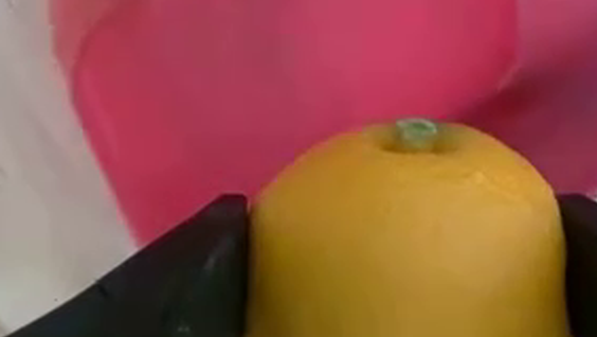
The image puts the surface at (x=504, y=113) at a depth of 11.1 inches.
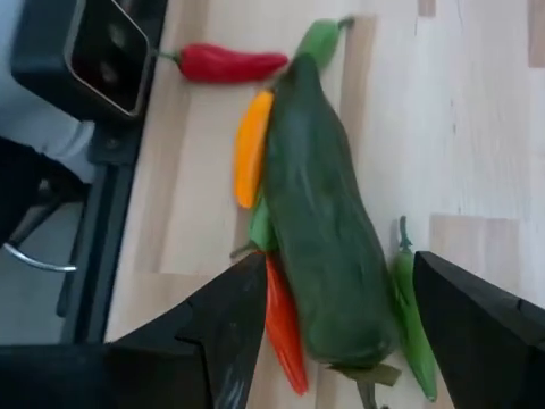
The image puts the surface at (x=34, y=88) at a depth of 6.1 inches.
